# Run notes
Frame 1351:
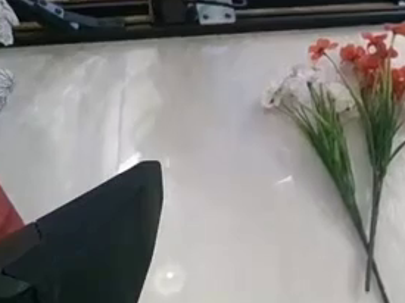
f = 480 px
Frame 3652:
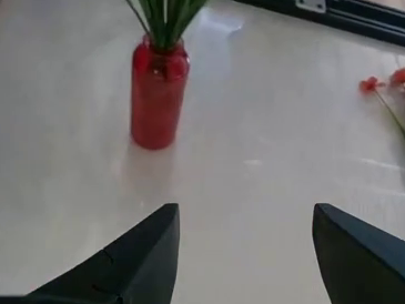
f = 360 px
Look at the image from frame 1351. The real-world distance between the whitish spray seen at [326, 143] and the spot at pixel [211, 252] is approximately 171 mm.
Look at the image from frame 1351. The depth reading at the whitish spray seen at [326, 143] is 517 mm.
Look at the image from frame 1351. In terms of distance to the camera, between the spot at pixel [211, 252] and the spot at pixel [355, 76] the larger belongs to the spot at pixel [355, 76].
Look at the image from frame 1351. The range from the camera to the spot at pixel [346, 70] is 589 mm.
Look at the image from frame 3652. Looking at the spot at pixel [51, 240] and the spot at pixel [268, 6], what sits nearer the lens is the spot at pixel [51, 240].
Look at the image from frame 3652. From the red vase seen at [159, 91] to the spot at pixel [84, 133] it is 117 mm.
